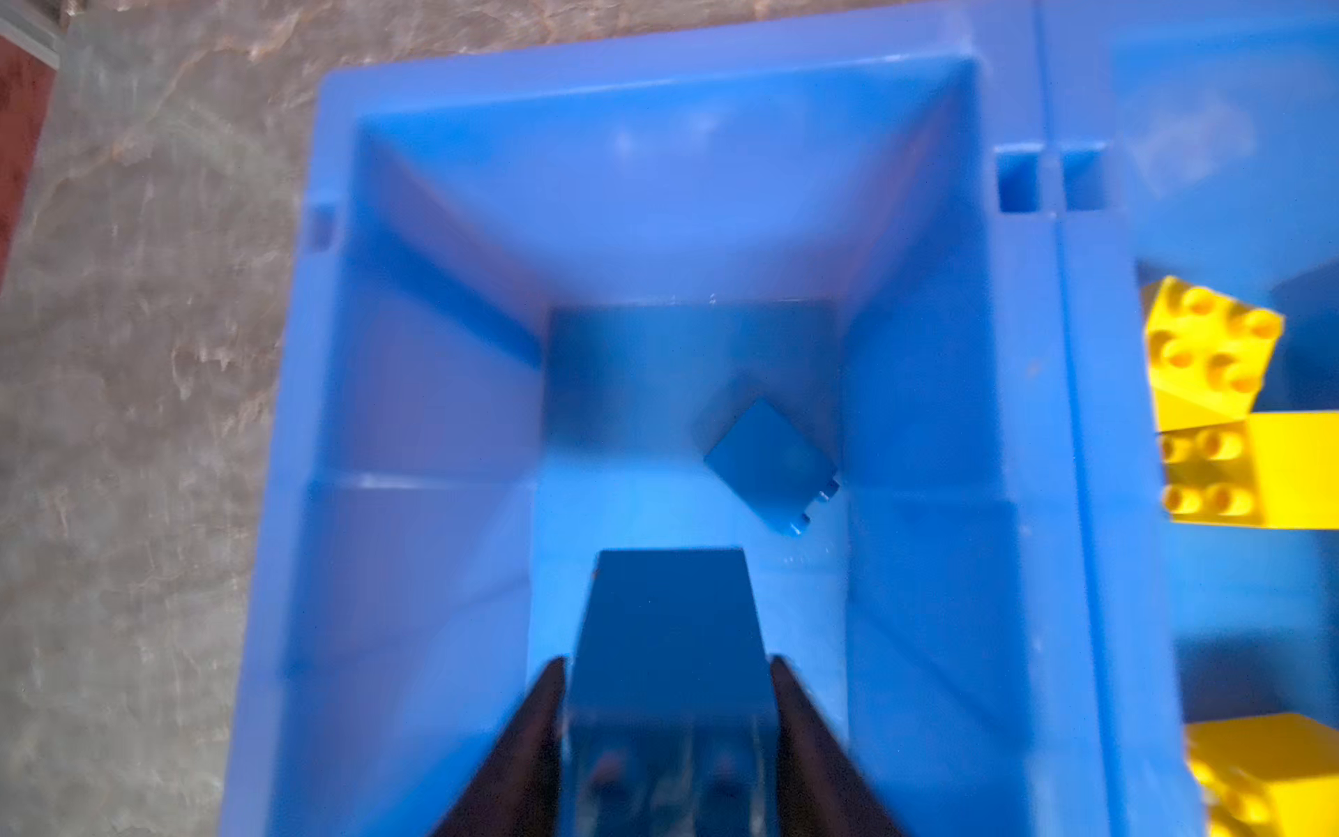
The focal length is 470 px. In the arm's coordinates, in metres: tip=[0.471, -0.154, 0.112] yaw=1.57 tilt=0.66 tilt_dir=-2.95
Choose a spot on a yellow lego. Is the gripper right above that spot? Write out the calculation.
Yellow lego: pixel (1211, 338)
Going straight down, the gripper lands at: (660, 687)
Gap right in the image ≈ 0.156 m
Gap up in the image ≈ 0.078 m
Image right, in the arm's axes = (cos(yaw), sin(yaw)) = (cos(1.57), sin(1.57)) = (0.001, 1.000)
Image up, in the arm's axes = (-sin(yaw), cos(yaw)) = (-1.000, 0.001)
Move = gap right · image right + gap up · image up = 0.156 · (0.001, 1.000) + 0.078 · (-1.000, 0.001) = (-0.078, 0.156) m
New position = tip + move = (0.471, -0.154) + (-0.078, 0.156) = (0.393, 0.002) m
Length of the move = √((-0.078)² + 0.156²) = 0.174 m
Lined up (within 0.02 m)? 0.174 ≥ 0.02, so no
